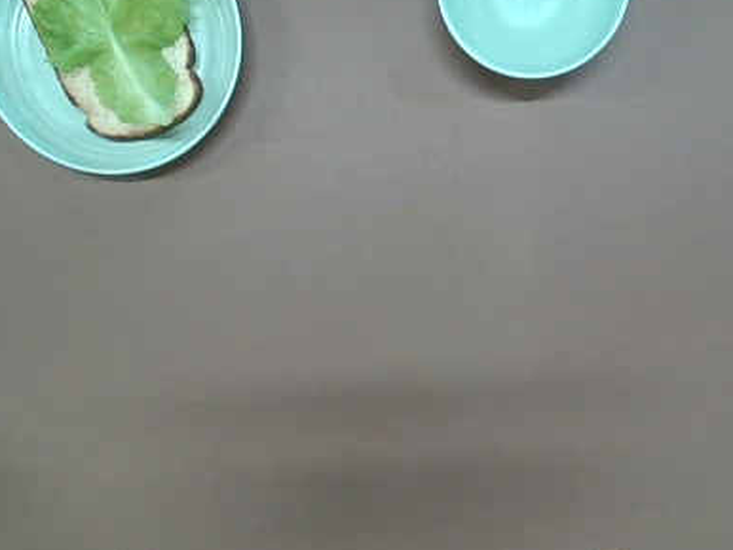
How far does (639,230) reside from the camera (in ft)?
1.86

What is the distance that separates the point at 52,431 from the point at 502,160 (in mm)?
426

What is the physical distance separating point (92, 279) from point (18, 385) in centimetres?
10.9

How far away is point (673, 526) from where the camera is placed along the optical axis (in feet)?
1.91

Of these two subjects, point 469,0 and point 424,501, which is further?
point 424,501

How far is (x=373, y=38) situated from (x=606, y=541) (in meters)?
0.45

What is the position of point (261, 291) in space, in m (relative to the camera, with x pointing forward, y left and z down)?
(0.595, 0.083, 0.013)

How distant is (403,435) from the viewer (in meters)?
0.59

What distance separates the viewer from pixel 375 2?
571 mm

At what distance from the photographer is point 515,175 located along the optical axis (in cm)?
57.3

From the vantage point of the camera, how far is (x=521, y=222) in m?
0.57

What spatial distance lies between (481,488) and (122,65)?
1.397 ft

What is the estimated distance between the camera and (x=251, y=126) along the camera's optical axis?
0.59m

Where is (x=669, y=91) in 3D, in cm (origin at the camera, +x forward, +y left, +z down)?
(55.8, -23.6, -14.3)

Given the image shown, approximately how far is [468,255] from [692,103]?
0.21 metres

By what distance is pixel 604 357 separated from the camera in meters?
0.58

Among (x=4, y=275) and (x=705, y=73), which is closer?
(x=705, y=73)

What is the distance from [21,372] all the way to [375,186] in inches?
12.78

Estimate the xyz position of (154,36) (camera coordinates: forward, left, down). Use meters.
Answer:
(0.563, 0.156, -0.176)

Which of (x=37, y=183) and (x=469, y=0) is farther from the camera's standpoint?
(x=37, y=183)

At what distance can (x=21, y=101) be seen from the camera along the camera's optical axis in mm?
583
